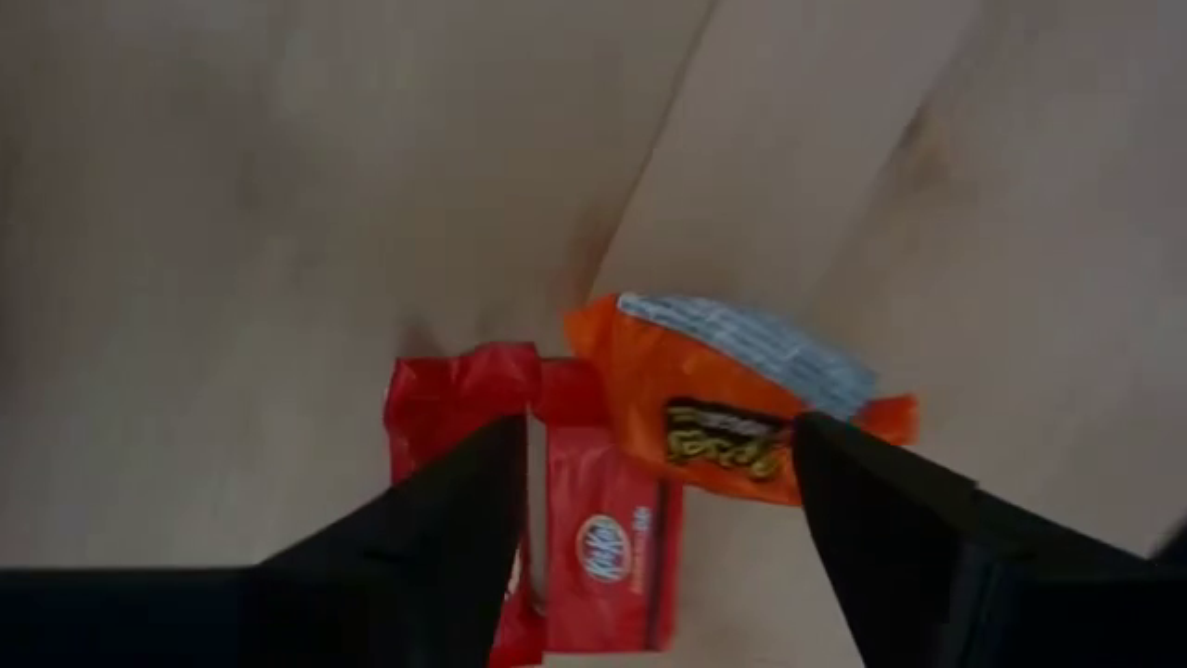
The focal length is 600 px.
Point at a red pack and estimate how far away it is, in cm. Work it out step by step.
Position in the image: (616, 509)
Endpoints: (547, 508), (681, 501)
Apparent size = sqrt((681 - 547)^2 + (508 - 501)^2) = 134 px
True size: about 2.6 cm
Depth = focal length * true size / apparent size = 600 * 2.6 / 134 = 11.6 cm
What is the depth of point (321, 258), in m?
0.116
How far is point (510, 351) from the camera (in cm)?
11.2
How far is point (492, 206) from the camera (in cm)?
11.7
